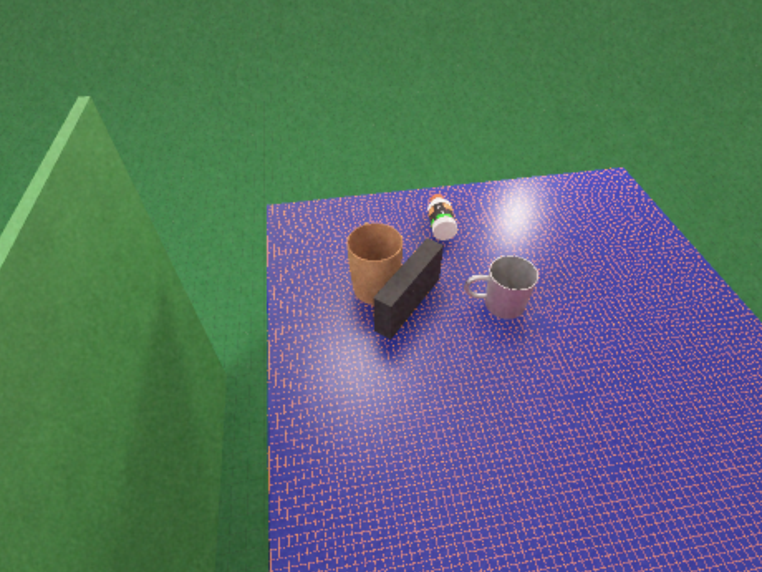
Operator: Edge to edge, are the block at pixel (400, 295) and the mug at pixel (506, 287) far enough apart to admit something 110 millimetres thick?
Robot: no
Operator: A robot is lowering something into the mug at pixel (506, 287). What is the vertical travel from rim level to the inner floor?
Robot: 77 millimetres
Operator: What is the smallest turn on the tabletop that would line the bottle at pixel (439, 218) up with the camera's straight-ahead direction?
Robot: 5°
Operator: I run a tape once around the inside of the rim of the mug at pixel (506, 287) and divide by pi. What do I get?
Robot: 79 millimetres
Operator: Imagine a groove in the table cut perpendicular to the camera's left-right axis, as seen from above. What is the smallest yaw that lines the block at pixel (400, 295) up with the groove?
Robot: 35°
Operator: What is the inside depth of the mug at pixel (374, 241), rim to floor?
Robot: 113 millimetres
